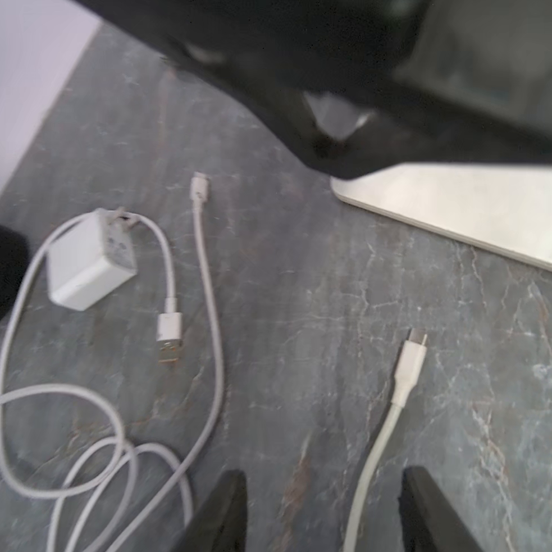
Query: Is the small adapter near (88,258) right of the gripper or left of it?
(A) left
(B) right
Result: A
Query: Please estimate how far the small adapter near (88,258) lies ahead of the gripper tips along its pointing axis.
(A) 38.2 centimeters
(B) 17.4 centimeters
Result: B
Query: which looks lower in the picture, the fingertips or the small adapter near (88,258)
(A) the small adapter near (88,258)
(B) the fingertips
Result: B
